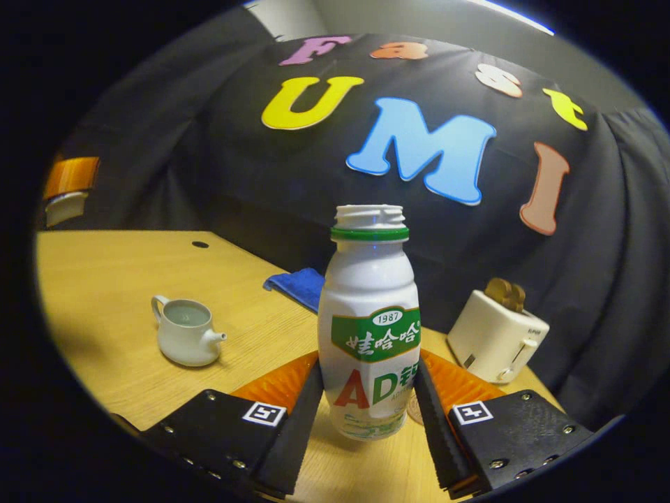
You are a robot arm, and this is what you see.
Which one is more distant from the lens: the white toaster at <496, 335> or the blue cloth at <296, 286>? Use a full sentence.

Looking at the white toaster at <496, 335> and the blue cloth at <296, 286>, the one further back is the blue cloth.

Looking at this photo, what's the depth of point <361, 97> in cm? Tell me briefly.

Looking through the camera, point <361, 97> is about 46.1 centimetres away.

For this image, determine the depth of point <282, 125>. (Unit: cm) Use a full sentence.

The estimated depth of point <282, 125> from the camera is 51.8 centimetres.

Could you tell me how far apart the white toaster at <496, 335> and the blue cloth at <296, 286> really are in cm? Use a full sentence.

The estimated distance from the blue cloth at <296, 286> to the white toaster at <496, 335> is 36.3 centimetres.

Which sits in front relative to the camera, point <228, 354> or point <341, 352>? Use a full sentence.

In the comparison between point <228, 354> and point <341, 352>, the closer to the camera is point <341, 352>.

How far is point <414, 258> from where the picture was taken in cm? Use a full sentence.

From the viewpoint of this photo, point <414, 258> is 45.8 centimetres away.

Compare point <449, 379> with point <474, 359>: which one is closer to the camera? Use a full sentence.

Of point <449, 379> and point <474, 359>, the shallower in depth is point <449, 379>.

